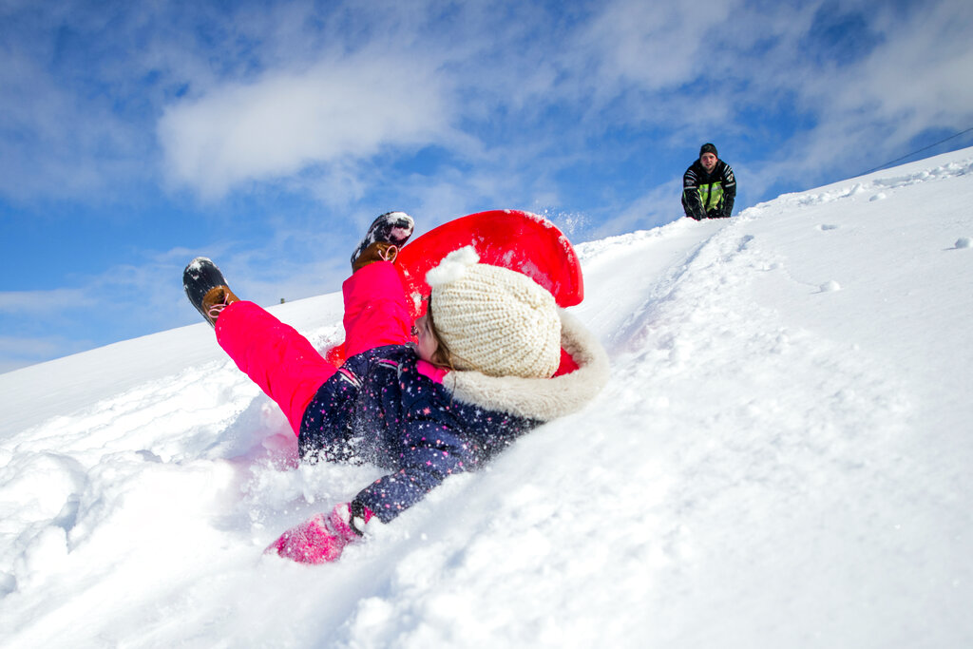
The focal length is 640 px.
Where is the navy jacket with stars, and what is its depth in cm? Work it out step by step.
Location: (436, 416)
Opposite edges: (301, 448), (605, 372)
Apparent size = √((605 - 301)² + (448 - 372)²) = 313 px
Physical size ≈ 47.2 cm
Distance = focal length · physical size / apparent size = 640 · 47.2 / 313 = 96.5 cm
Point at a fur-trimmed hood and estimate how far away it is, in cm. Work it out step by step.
Location: (540, 390)
Opposite edges: (458, 399), (606, 362)
Apparent size = √((606 - 458)² + (399 - 362)²) = 153 px
Physical size ≈ 21.9 cm
Distance = focal length · physical size / apparent size = 640 · 21.9 / 153 = 91.6 cm
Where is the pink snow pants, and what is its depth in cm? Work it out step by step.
Location: (297, 355)
Opposite edges: (241, 369), (407, 298)
Apparent size = √((407 - 241)² + (369 - 298)²) = 181 px
Physical size ≈ 38.2 cm
Distance = focal length · physical size / apparent size = 640 · 38.2 / 181 = 135.1 cm
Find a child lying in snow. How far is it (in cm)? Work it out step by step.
Location: (408, 375)
Opposite edges: (268, 393), (603, 353)
Apparent size = √((603 - 268)² + (393 - 353)²) = 337 px
Physical size ≈ 51.4 cm
Distance = focal length · physical size / apparent size = 640 · 51.4 / 337 = 97.6 cm
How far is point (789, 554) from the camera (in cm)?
59.6
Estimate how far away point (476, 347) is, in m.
0.925
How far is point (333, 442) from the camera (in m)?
1.096
